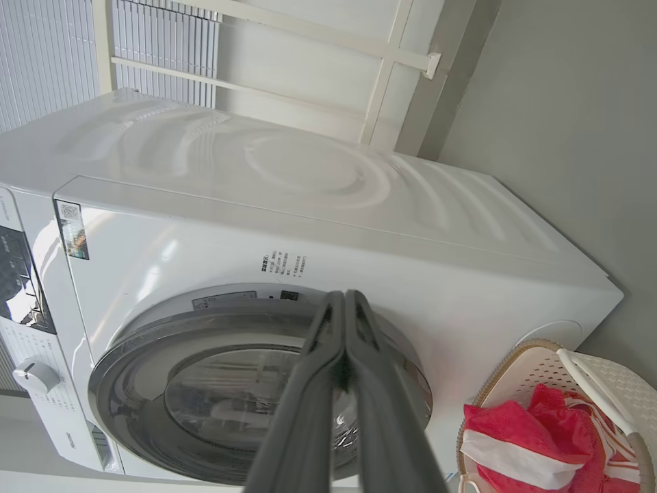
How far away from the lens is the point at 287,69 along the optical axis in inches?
40.06

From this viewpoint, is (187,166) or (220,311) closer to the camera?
(220,311)

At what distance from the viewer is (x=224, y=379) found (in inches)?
18.34

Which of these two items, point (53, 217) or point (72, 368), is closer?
point (53, 217)

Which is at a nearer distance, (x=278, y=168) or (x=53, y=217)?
(x=53, y=217)

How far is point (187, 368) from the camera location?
43.9cm

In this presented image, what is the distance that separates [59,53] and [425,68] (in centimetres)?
108.5

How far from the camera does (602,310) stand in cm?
42.6

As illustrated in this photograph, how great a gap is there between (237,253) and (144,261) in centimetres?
10.1

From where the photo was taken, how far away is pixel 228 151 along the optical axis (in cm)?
51.4

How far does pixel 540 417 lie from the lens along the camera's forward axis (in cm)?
40.5

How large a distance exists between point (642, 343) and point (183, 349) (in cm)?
56.4

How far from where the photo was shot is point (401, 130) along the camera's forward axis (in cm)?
111.1

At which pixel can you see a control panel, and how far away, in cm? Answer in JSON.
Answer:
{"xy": [7, 274], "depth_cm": 37.2}

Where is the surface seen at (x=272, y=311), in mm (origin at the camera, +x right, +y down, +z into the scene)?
(-61, 70, 361)

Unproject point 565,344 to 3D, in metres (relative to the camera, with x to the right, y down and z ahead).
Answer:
(0.331, 0.137, 0.456)

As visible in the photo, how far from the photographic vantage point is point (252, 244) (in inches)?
13.82

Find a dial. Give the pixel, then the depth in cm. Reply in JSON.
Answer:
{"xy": [37, 375], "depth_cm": 44.7}

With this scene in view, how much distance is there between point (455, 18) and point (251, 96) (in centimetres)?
63.3
